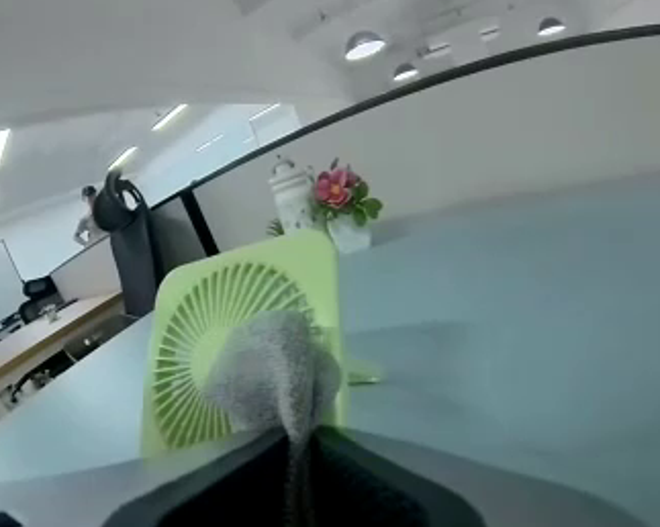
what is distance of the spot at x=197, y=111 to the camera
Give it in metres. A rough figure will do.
4.6 m.
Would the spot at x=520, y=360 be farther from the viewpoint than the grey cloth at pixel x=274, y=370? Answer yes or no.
Yes.
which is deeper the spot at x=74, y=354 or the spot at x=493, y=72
The spot at x=74, y=354.
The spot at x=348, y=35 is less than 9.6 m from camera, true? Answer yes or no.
Yes.
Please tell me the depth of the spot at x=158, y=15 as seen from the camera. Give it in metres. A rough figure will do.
2.4 m.
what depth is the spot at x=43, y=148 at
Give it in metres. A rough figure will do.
3.1 m.
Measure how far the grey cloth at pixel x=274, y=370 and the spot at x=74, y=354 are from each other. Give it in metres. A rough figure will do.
1.2 m.
